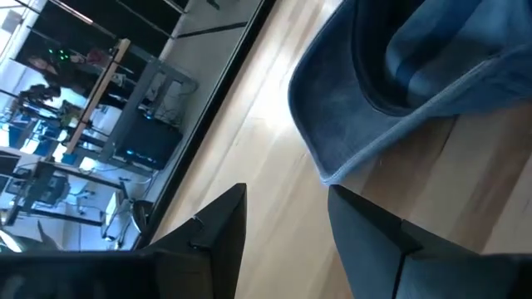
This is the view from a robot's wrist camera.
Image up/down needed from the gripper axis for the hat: up
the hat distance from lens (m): 0.224
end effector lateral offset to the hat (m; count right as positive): 0.108
